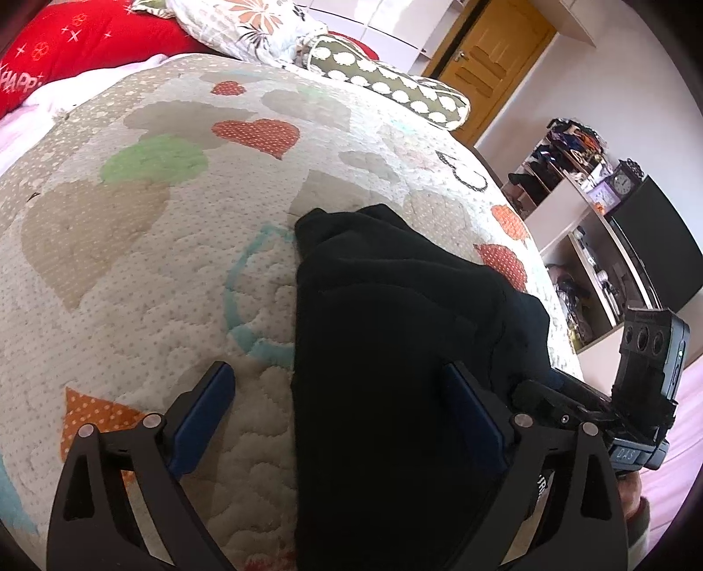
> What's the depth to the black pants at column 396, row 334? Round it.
0.12 m.
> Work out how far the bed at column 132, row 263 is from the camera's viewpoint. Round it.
0.12 m.
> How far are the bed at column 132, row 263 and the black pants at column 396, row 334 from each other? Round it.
0.14 m.
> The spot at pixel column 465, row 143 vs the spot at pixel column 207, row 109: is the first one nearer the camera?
No.
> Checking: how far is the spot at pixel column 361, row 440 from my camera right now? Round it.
0.10 m.
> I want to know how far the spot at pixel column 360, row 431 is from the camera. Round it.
0.10 m.
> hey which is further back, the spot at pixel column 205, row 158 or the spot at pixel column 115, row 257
The spot at pixel column 205, row 158.
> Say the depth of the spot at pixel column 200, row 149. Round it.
0.19 m.
